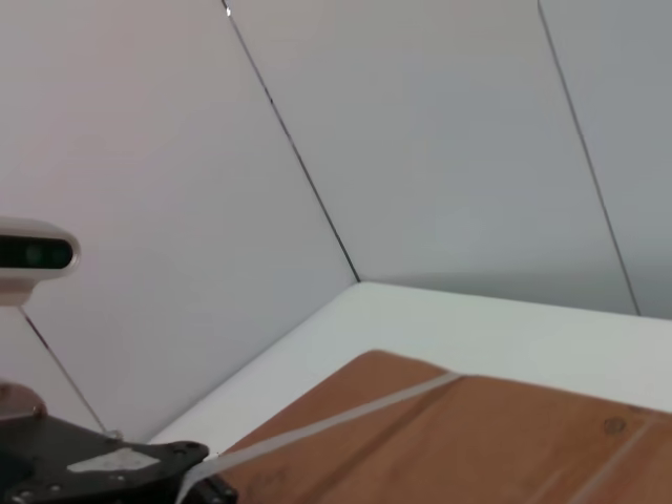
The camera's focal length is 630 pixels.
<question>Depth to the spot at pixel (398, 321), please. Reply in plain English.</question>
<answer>About 83.3 centimeters.</answer>
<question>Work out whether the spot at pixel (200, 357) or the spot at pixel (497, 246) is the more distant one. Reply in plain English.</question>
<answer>The spot at pixel (200, 357) lies farther out.</answer>
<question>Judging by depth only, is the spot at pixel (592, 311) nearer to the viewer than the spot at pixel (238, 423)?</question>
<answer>yep</answer>
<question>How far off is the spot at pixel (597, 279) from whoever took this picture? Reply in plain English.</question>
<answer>I'd say 68.0 centimeters.</answer>
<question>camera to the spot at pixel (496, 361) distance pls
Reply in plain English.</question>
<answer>64.8 centimeters.</answer>
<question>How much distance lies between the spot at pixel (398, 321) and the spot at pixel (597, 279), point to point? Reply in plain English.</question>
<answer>Around 25.8 centimeters.</answer>
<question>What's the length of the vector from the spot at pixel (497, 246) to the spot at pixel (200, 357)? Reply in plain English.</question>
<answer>Somewhere around 44.6 centimeters.</answer>
